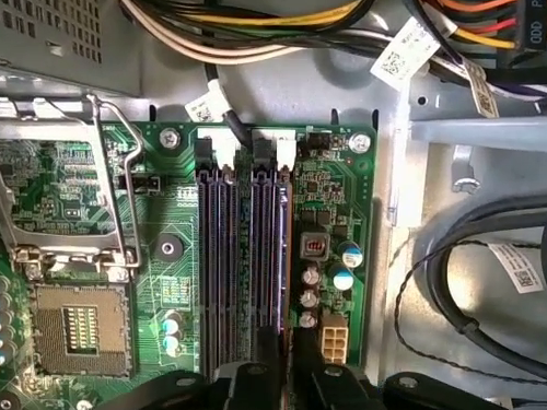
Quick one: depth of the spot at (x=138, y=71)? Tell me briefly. The spot at (x=138, y=71) lies at roughly 165 mm from the camera.
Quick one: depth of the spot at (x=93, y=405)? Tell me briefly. The spot at (x=93, y=405) lies at roughly 183 mm from the camera.
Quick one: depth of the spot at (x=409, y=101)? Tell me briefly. The spot at (x=409, y=101) lies at roughly 167 mm from the camera.
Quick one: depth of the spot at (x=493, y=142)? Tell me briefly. The spot at (x=493, y=142) lies at roughly 106 mm from the camera.
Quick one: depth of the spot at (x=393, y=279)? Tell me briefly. The spot at (x=393, y=279) lies at roughly 186 mm from the camera.
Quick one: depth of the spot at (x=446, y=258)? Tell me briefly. The spot at (x=446, y=258) lies at roughly 184 mm from the camera.
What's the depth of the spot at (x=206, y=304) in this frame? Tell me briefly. The distance between the lens and the spot at (x=206, y=304) is 161 mm.
